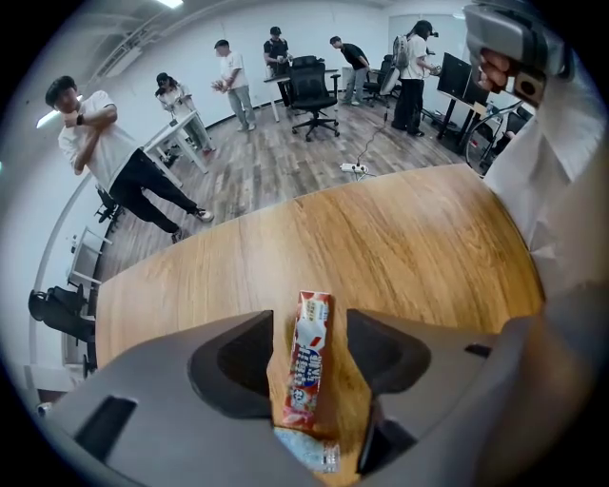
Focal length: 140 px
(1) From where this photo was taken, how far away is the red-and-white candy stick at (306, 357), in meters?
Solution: 0.09 m
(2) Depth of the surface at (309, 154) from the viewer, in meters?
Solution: 1.48 m
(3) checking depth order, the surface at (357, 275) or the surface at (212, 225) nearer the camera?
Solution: the surface at (357, 275)
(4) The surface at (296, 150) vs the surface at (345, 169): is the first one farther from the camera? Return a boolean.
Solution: true
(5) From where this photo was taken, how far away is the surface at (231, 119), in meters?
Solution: 2.88 m
